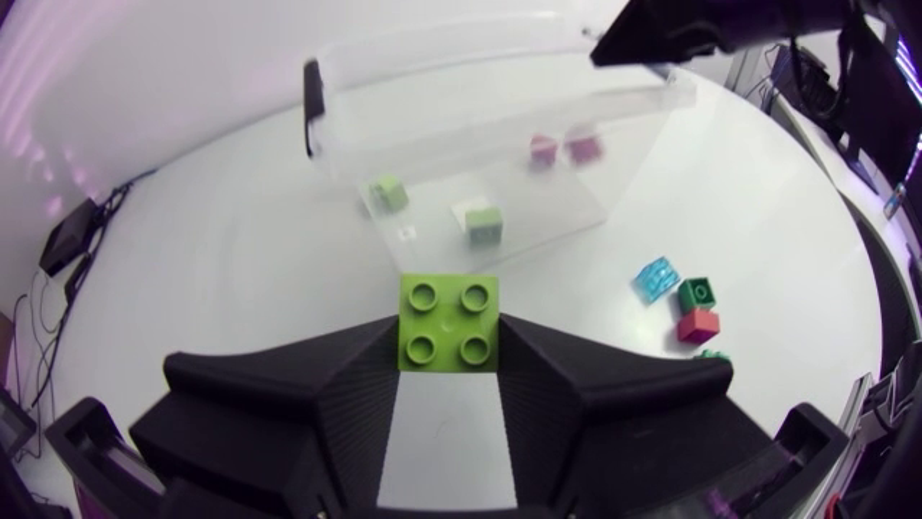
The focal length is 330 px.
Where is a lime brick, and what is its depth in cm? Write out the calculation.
Location: (448, 317)
Endpoints: (448, 274), (448, 372)
Span in pixels = 372 − 274 = 98 px
Actual span ≈ 3.2 cm
Distance = focal length × actual span ÷ span in pixels = 330 × 3.2 ÷ 98 = 10.8 cm
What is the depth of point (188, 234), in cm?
35.2
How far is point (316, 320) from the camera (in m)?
0.274
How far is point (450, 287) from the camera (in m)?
0.105
